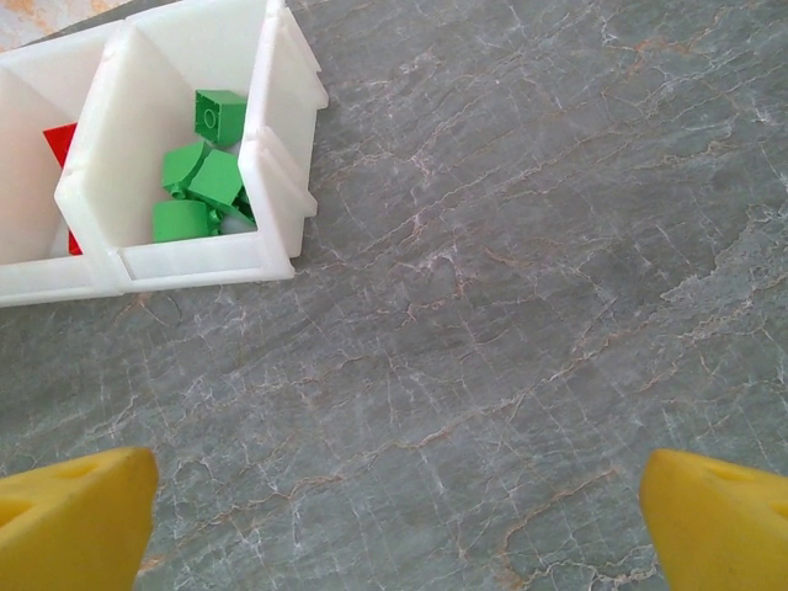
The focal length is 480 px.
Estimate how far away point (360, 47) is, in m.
0.36
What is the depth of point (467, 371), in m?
0.25
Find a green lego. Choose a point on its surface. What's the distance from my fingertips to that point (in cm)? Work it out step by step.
Where the fingertips would meet: at (400, 472), depth ≈ 9.3 cm
Green lego: at (185, 218), depth ≈ 30.7 cm
Forward = object depth - fingertip depth = 30.7 - 9.3 = 21.4 cm
Right of the fingertips ≈ -13.7 cm
Down from the fingertips ≈ -8.2 cm
Straight-line distance = sqrt(forward^2 + right^2 + down^2) = sqrt(21.4^2 + (-13.7)^2 + (-8.2)^2) = 26.7 cm
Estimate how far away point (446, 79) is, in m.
0.33
